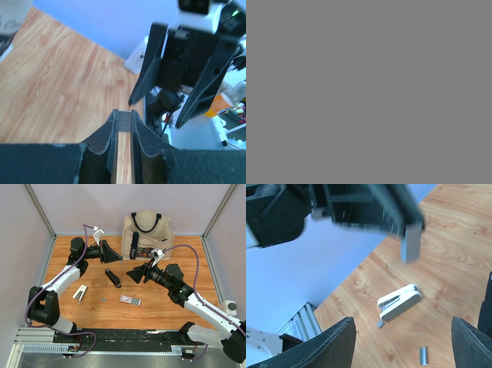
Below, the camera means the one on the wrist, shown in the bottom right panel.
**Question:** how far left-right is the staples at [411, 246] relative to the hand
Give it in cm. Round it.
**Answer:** 1 cm right

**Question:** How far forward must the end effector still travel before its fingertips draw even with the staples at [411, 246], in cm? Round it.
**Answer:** 5 cm

